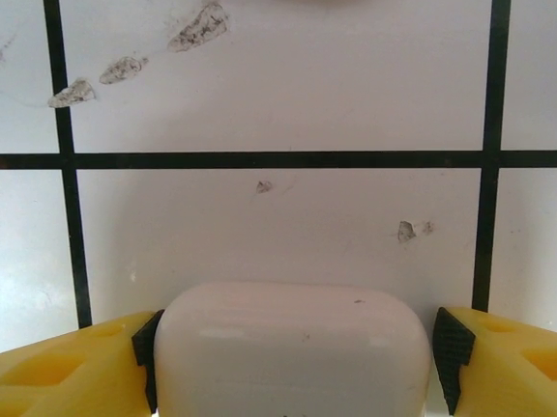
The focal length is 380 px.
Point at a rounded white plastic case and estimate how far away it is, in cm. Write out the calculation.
Location: (246, 349)
Opposite edges: (155, 349), (429, 349)
Apparent size = 429 - 155 = 274 px
True size ≈ 5.6 cm
Depth = focal length · true size / apparent size = 380 · 5.6 / 274 = 7.8 cm
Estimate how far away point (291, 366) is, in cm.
7.3
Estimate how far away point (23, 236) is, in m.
0.096
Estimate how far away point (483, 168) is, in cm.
8.5
